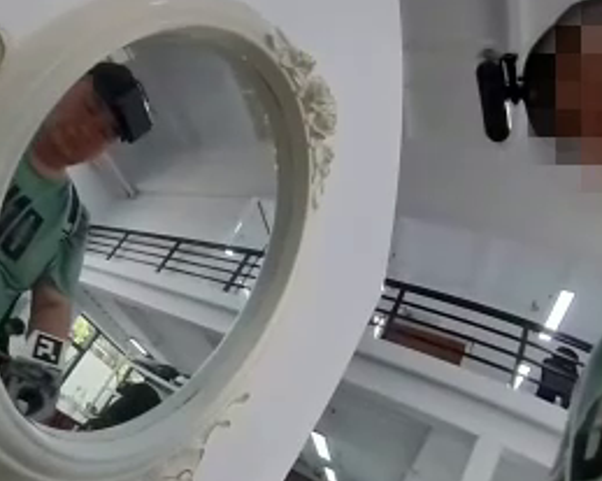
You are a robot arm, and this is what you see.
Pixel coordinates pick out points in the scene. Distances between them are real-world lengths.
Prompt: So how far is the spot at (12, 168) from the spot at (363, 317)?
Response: ~1335 mm

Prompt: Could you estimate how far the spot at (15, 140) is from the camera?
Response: It's roughly 210 mm from the lens.

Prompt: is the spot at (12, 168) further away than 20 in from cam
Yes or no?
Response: no

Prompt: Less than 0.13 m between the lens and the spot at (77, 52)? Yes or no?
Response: no

